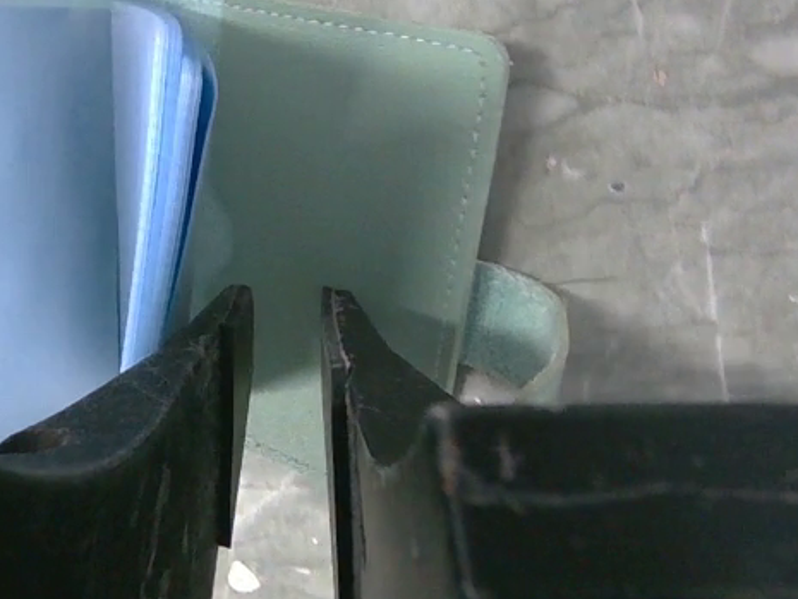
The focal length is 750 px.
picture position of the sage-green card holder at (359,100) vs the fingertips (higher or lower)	higher
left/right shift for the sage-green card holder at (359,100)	0.5 inches to the right
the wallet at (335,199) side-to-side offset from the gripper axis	0.4 inches to the right
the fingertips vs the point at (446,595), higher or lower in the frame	higher
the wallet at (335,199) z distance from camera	5.7 inches
